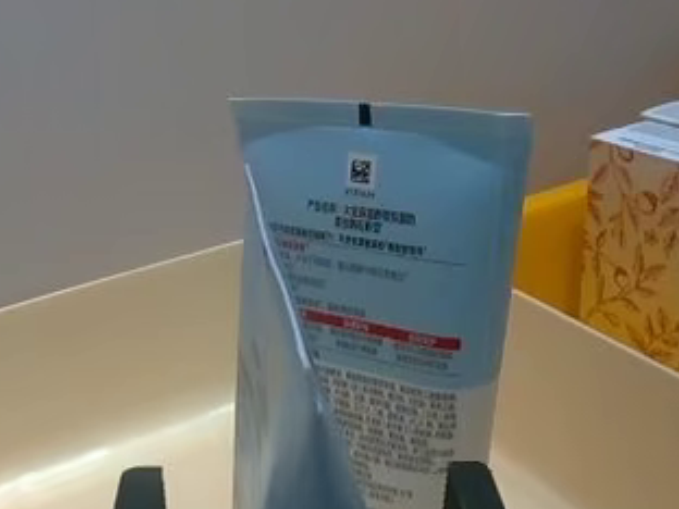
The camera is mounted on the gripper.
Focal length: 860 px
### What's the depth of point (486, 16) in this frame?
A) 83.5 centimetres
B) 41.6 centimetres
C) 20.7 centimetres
B) 41.6 centimetres

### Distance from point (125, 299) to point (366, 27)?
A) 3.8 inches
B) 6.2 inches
B) 6.2 inches

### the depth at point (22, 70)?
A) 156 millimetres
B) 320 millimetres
B) 320 millimetres

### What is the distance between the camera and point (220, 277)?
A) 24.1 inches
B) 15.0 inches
B) 15.0 inches

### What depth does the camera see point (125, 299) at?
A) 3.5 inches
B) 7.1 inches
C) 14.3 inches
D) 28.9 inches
C) 14.3 inches

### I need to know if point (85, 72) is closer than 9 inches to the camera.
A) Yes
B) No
B) No

